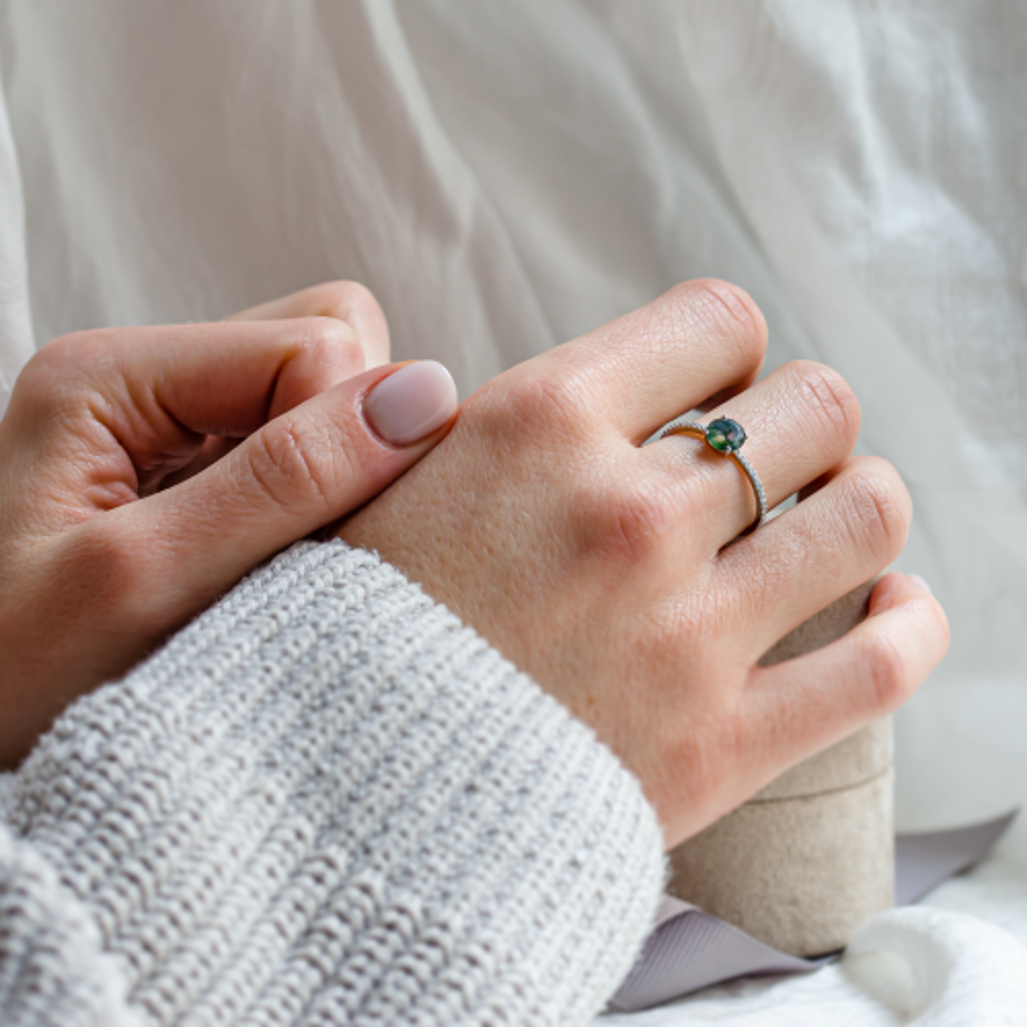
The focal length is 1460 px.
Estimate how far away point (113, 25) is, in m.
0.261
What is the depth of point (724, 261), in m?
0.271
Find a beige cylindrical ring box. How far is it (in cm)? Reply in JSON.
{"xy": [804, 832], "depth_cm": 23.1}
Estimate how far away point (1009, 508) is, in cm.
26.1
